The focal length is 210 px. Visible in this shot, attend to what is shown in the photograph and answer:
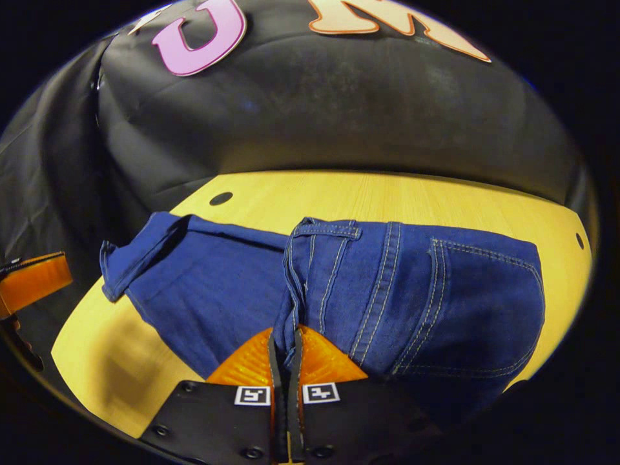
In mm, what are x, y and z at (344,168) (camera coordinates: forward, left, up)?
(380, -69, 141)

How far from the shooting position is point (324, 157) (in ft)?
1.193

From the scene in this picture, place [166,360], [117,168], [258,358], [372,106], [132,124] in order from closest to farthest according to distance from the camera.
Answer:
[258,358] → [166,360] → [372,106] → [132,124] → [117,168]

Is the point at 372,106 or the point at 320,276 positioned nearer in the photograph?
the point at 320,276

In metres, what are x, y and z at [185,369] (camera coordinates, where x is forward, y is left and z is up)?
(0.136, 0.121, -0.160)

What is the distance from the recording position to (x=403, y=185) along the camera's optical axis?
34.8 cm

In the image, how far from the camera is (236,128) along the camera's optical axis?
1.133 feet

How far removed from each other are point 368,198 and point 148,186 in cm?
65.5

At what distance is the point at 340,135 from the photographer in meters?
0.316

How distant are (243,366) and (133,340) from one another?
225 millimetres

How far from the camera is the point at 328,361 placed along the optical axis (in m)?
0.091

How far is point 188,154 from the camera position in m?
0.414

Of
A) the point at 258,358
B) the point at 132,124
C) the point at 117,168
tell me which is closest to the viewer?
the point at 258,358

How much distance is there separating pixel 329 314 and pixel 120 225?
2.517 ft

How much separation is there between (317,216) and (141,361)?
344 mm

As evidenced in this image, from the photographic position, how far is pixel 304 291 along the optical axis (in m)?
0.155

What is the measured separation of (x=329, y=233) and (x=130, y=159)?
0.666 metres

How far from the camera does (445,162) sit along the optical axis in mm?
295

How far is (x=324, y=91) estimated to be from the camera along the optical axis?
25.6 centimetres

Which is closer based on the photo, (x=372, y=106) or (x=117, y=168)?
(x=372, y=106)

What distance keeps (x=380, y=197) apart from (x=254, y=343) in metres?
0.306

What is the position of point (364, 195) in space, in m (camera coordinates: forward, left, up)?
(0.342, -0.095, 0.072)

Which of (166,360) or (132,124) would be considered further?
(132,124)
